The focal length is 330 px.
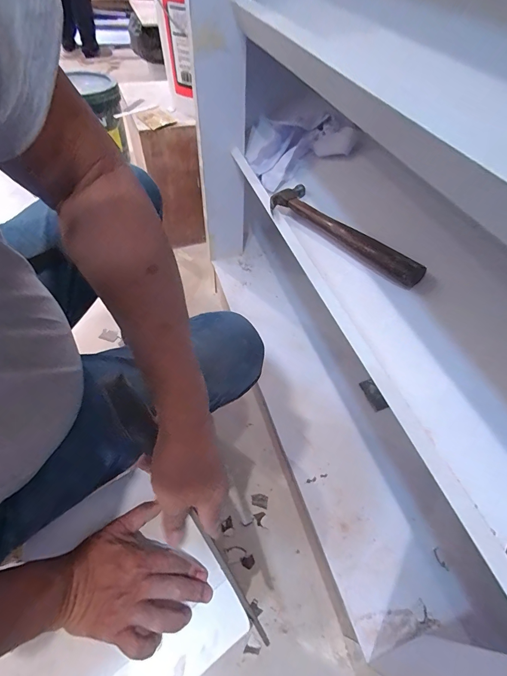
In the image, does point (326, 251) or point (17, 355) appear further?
point (326, 251)

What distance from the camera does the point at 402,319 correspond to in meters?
0.458

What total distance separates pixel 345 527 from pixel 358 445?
16.0cm

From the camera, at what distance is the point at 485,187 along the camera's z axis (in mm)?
230

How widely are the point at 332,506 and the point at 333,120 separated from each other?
2.469ft

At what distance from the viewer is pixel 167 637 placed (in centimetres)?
37.4

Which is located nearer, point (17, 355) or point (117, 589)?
point (17, 355)

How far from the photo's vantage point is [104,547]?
1.270ft

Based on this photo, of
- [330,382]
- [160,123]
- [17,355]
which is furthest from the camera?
[160,123]

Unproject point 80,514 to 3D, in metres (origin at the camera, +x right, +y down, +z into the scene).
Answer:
(-0.261, 0.267, 0.501)

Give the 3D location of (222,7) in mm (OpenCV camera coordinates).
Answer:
(-56, -597, 580)

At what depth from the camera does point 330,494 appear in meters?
0.625

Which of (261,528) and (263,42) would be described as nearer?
(263,42)

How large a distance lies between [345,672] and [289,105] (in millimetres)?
1108

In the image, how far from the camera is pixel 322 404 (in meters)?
0.751

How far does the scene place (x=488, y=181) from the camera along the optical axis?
0.226 metres

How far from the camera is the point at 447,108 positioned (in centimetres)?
39.2

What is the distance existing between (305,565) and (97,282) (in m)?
0.650

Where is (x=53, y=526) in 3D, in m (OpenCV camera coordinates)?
(-0.287, 0.270, 0.476)

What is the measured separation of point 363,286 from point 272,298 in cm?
45.0

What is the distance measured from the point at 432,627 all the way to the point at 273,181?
0.842m

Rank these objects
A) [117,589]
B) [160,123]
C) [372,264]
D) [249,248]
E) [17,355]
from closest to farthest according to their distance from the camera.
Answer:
[17,355], [117,589], [372,264], [160,123], [249,248]

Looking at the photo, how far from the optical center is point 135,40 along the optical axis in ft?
5.849
